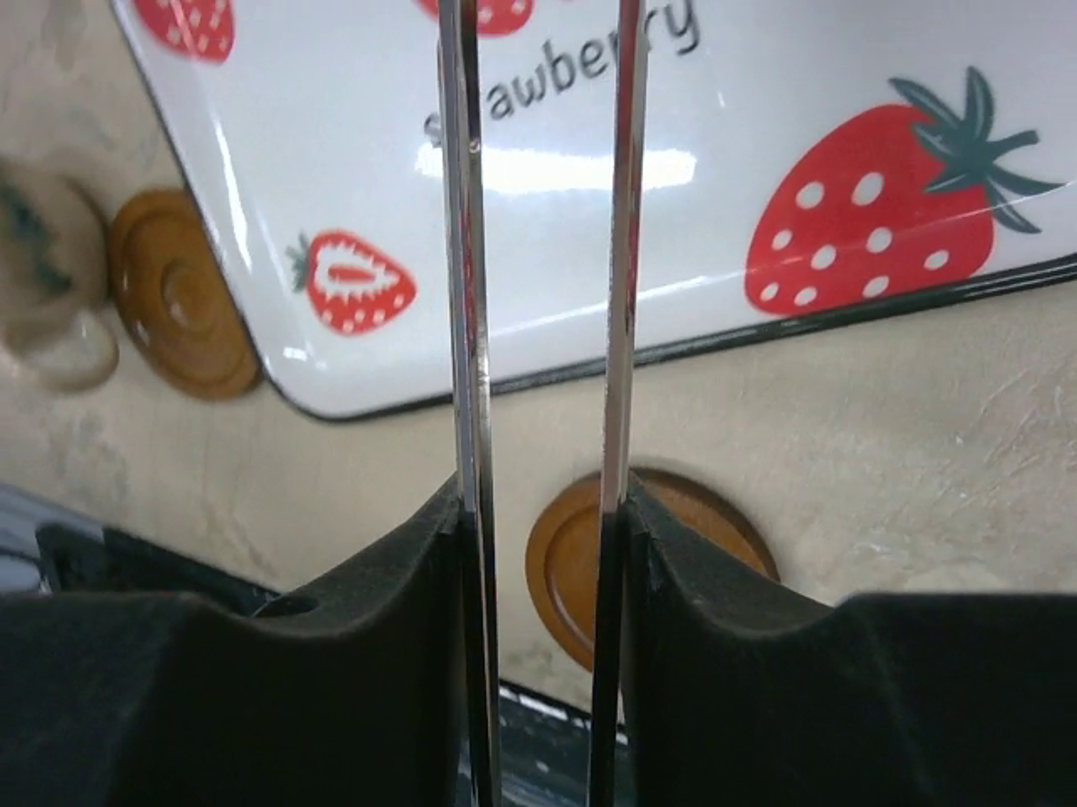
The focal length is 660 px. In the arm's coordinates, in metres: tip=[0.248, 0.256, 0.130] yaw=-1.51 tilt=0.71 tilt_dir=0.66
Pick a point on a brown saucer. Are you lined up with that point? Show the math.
Brown saucer: at (170, 293)
Going straight down, the gripper lands at: (681, 366)
Gap right in the image ≈ -0.268 m
Gap up in the image ≈ 0.014 m
Image right, in the arm's axes = (cos(yaw), sin(yaw)) = (cos(-1.51), sin(-1.51)) = (0.061, -0.998)
Image up, in the arm's axes = (-sin(yaw), cos(yaw)) = (0.998, 0.061)
Move = gap right × image right + gap up × image up = -0.268 × (0.061, -0.998) + 0.014 × (0.998, 0.061) = (-0.002, 0.268) m
Goal = tip + move = (0.248, 0.256) + (-0.002, 0.268) = (0.246, 0.524) m
Length of the move = √((-0.002)² + 0.268²) = 0.268 m
Lined up (within 0.02 m)? 0.268 ≥ 0.02, so no
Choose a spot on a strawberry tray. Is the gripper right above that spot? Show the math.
Strawberry tray: at (865, 158)
Going straight down, the gripper lands at: (681, 366)
Gap right in the image ≈ 0.055 m
Gap up in the image ≈ 0.073 m
Image right, in the arm's axes = (cos(yaw), sin(yaw)) = (cos(-1.51), sin(-1.51)) = (0.061, -0.998)
Image up, in the arm's axes = (-sin(yaw), cos(yaw)) = (0.998, 0.061)
Move = gap right × image right + gap up × image up = 0.055 × (0.061, -0.998) + 0.073 × (0.998, 0.061) = (0.076, -0.050) m
Goal = tip + move = (0.248, 0.256) + (0.076, -0.050) = (0.324, 0.206) m
Length of the move = √(0.076² + (-0.050)²) = 0.091 m
Lined up (within 0.02 m)? 0.091 ≥ 0.02, so no
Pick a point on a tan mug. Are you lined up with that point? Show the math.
Tan mug: at (58, 345)
Going straight down, the gripper lands at: (681, 366)
Gap right in the image ≈ -0.297 m
Gap up in the image ≈ -0.007 m (as if seen from straight overhead; perspective puts the point's pixel above the landing spot)
Image right, in the arm's axes = (cos(yaw), sin(yaw)) = (cos(-1.51), sin(-1.51)) = (0.061, -0.998)
Image up, in the arm's axes = (-sin(yaw), cos(yaw)) = (0.998, 0.061)
Move = gap right × image right + gap up × image up = -0.297 × (0.061, -0.998) + (-0.007) × (0.998, 0.061) = (-0.025, 0.296) m
Goal = tip + move = (0.248, 0.256) + (-0.025, 0.296) = (0.223, 0.552) m
Length of the move = √((-0.025)² + 0.296²) = 0.297 m
Lined up (within 0.02 m)? 0.297 ≥ 0.02, so no
